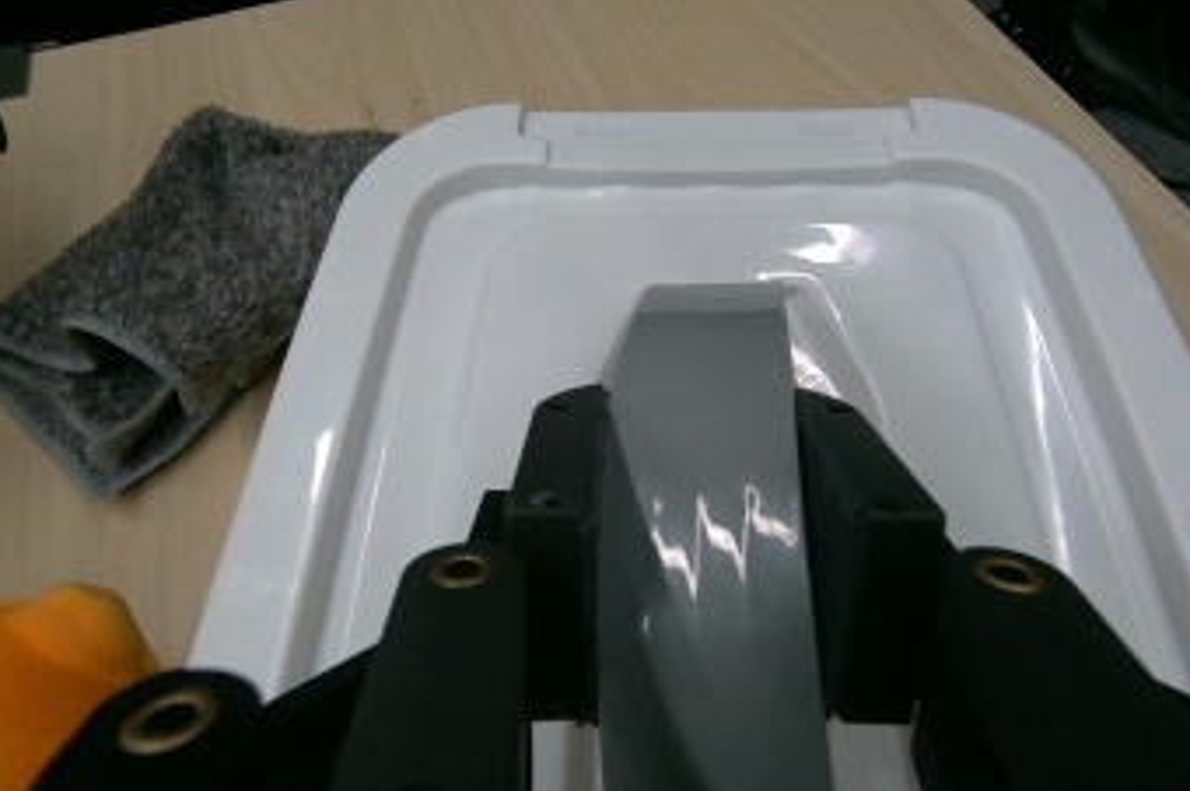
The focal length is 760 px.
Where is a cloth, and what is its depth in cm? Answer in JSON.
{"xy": [117, 379], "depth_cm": 28.9}
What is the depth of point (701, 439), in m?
0.087
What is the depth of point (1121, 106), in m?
1.389
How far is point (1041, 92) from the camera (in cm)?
39.1
